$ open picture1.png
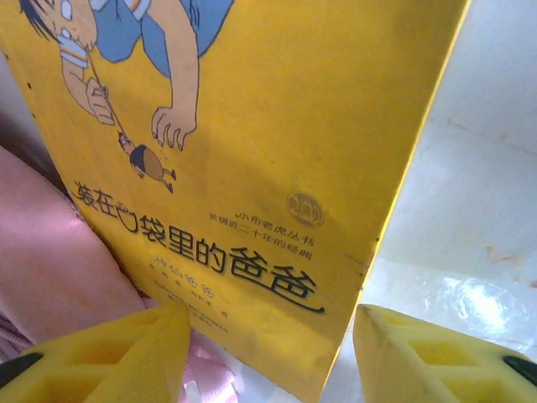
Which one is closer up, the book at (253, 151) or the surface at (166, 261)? The book at (253, 151).
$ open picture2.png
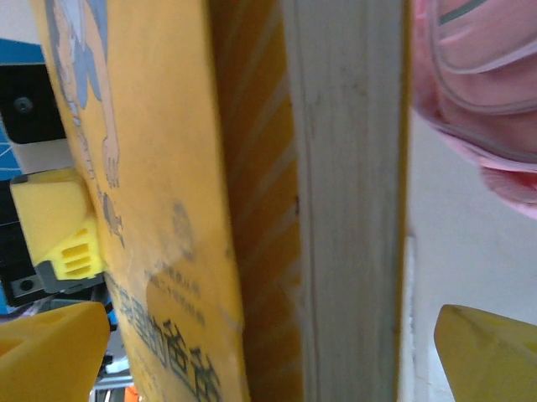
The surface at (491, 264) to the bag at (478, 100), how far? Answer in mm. 143 millimeters.
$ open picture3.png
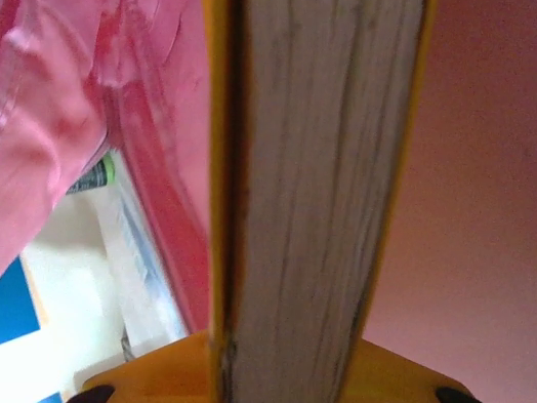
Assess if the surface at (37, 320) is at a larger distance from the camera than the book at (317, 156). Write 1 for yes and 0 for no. 1
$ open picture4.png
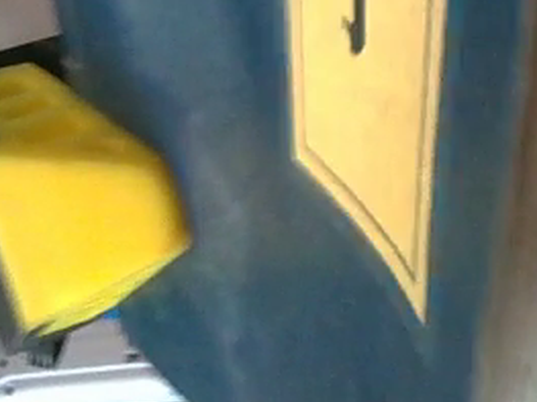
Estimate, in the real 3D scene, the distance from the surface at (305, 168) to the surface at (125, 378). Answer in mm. 420 millimeters.
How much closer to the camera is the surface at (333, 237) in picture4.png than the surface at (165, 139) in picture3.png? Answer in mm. 184 millimeters.
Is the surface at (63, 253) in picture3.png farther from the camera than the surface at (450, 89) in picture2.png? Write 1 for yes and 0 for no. 1
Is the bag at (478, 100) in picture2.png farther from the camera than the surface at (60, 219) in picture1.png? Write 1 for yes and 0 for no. 1
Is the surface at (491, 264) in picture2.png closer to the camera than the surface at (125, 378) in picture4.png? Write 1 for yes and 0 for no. 1
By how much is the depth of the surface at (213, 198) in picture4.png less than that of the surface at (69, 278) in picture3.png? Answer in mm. 615 millimeters.
